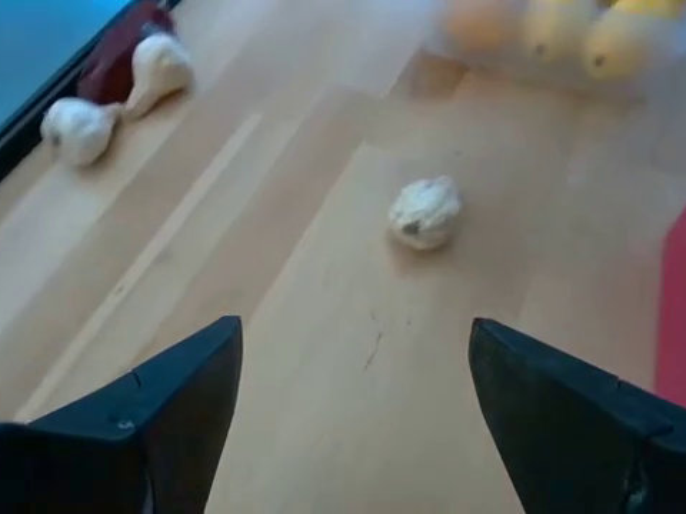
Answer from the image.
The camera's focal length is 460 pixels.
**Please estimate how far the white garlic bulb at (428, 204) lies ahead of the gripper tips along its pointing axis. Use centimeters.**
About 16.7 cm

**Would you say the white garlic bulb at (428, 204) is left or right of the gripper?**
Right

